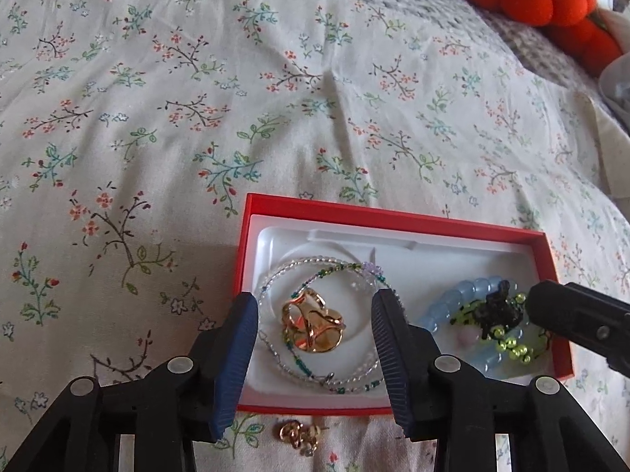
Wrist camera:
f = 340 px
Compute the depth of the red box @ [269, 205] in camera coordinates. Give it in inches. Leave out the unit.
6.0
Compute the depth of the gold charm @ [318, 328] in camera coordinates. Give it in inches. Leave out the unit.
5.4
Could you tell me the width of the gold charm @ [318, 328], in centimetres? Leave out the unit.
2.9
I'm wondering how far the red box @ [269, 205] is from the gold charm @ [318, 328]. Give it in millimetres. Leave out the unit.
59
